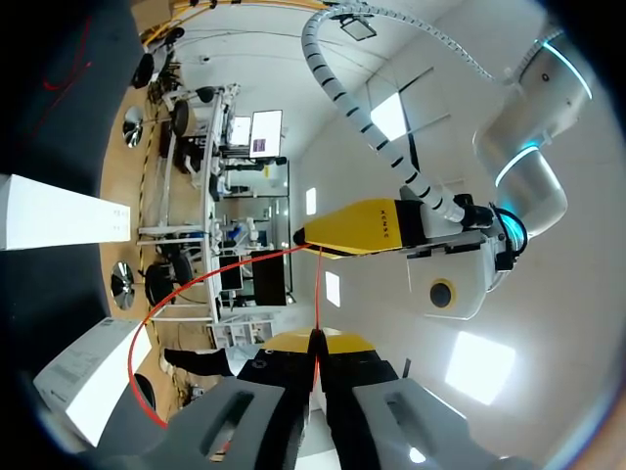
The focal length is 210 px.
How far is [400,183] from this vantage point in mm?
2077

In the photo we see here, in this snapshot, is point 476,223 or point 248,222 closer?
point 476,223

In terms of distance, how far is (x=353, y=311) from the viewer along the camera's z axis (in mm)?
3137

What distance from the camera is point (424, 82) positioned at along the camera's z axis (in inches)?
56.52

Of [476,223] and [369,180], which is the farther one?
[369,180]

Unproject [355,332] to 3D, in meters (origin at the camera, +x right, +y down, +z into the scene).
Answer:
(0.602, 1.502, 3.058)

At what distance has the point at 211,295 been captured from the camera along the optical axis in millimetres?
1587

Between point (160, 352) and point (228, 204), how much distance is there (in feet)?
14.90

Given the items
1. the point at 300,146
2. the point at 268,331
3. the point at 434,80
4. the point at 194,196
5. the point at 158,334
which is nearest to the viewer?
the point at 434,80

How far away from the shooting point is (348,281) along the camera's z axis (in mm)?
3290

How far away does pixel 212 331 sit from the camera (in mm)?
3765

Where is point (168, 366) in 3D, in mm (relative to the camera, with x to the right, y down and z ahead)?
(-1628, 1386, 1474)

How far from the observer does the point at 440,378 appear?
1416 mm

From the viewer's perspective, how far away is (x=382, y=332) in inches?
94.25

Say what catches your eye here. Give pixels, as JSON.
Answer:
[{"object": "red strap", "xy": [188, 285]}]

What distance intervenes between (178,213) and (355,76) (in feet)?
10.95

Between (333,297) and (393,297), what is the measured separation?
1.81 meters

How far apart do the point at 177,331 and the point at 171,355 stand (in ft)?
2.29
